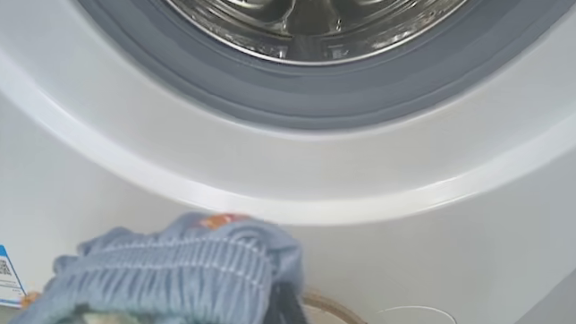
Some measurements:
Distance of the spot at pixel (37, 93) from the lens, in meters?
approximately 0.289 meters
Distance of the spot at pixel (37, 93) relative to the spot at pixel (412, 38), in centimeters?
approximately 24.7 centimeters
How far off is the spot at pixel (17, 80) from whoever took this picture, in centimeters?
approximately 28.0 centimeters
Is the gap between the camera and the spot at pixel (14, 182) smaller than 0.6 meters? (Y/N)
Y
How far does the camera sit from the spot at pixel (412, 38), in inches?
approximately 11.9 inches
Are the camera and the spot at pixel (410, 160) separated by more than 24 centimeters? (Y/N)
Y
